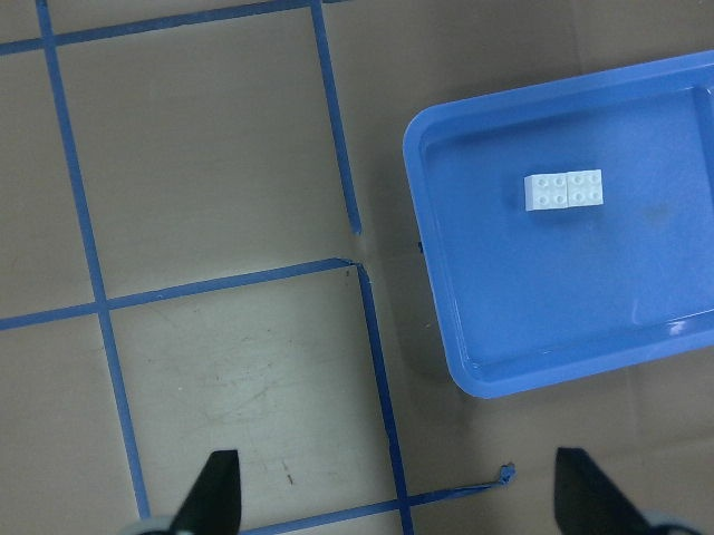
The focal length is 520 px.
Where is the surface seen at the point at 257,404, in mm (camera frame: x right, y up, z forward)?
(-96, -126, 486)

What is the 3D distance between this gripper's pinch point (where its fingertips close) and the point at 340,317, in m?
0.33

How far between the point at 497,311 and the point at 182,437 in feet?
1.05

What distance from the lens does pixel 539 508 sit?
50.7cm

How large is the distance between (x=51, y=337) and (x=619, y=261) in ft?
1.76

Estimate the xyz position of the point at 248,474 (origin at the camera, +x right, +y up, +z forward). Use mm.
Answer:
(-105, -193, 488)

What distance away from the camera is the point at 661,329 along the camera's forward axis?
49.7cm

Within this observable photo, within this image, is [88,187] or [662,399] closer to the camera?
[88,187]

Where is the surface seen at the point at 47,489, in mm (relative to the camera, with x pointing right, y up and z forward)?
(-289, -204, 477)

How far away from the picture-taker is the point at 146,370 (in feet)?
1.57

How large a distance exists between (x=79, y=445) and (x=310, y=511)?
0.732 ft

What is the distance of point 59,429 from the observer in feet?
1.56

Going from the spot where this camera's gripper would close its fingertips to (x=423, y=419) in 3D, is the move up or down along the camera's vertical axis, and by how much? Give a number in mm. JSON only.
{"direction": "down", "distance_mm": 86}

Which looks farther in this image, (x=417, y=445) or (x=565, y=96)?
(x=417, y=445)

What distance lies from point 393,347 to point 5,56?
0.44 metres

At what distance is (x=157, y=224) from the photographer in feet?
1.55

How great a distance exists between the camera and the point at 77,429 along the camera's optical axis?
476mm

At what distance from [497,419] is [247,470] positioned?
24.3cm

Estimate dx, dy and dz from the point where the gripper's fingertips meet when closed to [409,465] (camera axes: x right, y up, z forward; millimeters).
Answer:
(36, -131, 337)

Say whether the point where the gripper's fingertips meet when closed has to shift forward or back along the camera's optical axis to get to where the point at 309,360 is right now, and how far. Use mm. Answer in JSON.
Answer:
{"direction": "forward", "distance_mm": 327}

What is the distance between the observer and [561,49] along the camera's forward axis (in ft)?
1.60

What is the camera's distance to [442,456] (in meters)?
0.50

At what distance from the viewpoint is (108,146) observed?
466 millimetres

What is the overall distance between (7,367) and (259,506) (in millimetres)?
264
